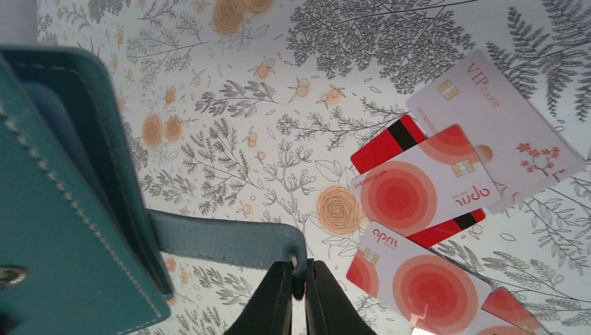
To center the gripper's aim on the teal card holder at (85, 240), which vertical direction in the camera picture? Move the hand up.
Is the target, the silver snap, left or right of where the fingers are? It's left for the silver snap.
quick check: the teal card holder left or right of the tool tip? Left, no doubt.
